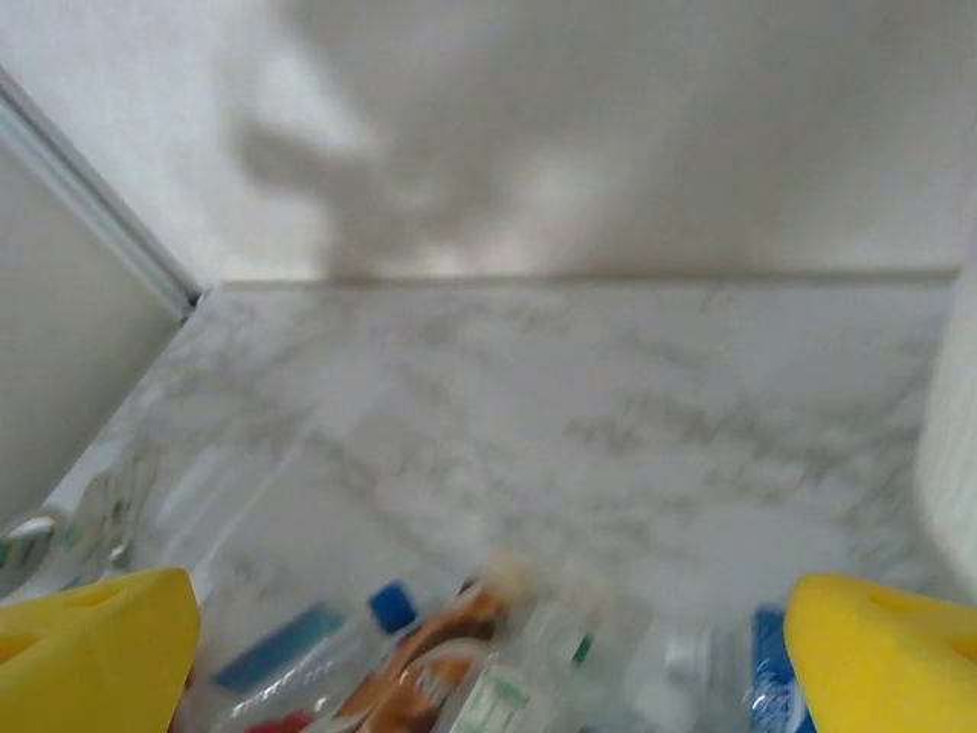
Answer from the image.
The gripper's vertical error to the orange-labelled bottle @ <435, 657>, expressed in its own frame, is 9.0 inches down.
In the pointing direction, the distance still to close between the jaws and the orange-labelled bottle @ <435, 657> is 7.1 inches.
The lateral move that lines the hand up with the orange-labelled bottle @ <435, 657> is 1.3 inches left.
